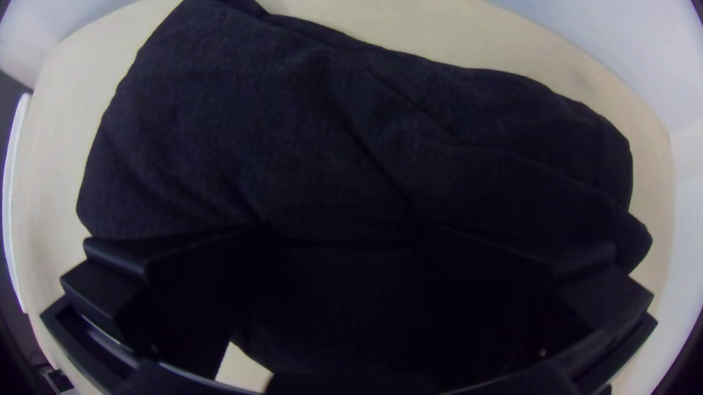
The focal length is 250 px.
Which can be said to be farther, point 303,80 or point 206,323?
point 303,80

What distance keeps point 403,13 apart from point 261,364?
0.603 feet

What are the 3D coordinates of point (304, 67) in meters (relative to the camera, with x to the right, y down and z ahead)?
(-0.020, -0.042, 0.098)

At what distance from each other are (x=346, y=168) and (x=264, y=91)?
1.85 inches

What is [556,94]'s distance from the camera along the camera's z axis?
0.338ft

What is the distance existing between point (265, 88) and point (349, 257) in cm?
7.7

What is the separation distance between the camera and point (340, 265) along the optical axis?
0.091m

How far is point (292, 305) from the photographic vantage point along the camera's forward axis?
0.281 ft

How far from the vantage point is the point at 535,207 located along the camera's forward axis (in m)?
0.093

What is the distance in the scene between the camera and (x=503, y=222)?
0.094 metres

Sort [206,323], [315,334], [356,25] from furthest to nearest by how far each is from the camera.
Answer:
[356,25] → [315,334] → [206,323]

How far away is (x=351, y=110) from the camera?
3.87 inches

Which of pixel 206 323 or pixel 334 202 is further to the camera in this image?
pixel 334 202

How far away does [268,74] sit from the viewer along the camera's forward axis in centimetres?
9.8

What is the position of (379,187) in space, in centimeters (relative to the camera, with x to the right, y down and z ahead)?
(1.1, 0.8, 9.7)

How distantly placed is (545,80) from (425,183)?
0.350ft

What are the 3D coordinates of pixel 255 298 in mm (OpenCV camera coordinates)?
(-39, 52, 86)

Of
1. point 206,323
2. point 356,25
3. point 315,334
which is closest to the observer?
point 206,323

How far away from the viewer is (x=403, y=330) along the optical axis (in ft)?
0.273

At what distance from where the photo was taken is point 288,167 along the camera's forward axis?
0.308 feet

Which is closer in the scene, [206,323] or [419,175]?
[206,323]

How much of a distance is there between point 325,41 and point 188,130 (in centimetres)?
7.3

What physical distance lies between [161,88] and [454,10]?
0.162 meters
